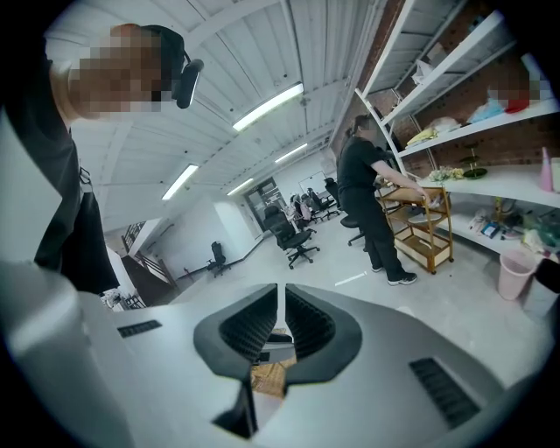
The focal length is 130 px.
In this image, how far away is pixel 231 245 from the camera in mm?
4331

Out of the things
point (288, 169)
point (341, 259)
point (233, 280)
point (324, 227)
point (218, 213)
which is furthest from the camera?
point (288, 169)

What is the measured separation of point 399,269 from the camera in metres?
0.886

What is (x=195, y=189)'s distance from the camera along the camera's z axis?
11.772 ft

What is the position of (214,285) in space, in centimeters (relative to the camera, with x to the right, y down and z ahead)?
(-181.0, 176.3, 318.1)

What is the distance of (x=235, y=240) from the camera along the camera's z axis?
4.461 m

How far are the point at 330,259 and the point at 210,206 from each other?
4049mm

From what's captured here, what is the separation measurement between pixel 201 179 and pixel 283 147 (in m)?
2.757

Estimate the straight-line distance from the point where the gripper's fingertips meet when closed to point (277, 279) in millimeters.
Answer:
2226

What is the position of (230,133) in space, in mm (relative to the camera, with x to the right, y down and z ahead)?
(-1012, -1751, 2269)

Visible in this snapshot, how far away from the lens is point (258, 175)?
4.762m

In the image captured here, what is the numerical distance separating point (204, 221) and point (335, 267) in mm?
4342

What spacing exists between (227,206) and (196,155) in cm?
253.9

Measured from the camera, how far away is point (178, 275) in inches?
176.80

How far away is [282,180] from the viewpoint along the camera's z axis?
16.357 ft

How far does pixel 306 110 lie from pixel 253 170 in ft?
8.414

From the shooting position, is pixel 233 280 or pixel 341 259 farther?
pixel 233 280

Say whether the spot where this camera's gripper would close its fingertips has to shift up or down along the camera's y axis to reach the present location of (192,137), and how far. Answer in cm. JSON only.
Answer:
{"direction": "up", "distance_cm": 149.4}

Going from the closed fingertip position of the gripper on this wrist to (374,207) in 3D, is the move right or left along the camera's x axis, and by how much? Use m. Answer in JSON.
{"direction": "right", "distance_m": 0.694}

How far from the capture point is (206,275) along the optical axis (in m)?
4.119

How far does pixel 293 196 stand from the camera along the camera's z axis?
125.98 inches

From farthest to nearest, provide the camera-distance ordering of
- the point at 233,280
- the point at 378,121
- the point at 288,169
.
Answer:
the point at 288,169 > the point at 233,280 > the point at 378,121

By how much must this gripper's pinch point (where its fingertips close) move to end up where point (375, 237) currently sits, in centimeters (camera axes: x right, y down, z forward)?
(75.5, 7.8, 81.0)

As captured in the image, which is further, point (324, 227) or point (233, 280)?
point (324, 227)

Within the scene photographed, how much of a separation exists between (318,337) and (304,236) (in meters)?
2.178

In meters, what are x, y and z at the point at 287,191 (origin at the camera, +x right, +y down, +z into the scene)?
(0.236, -1.150, 5.010)

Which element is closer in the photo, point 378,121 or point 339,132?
point 378,121
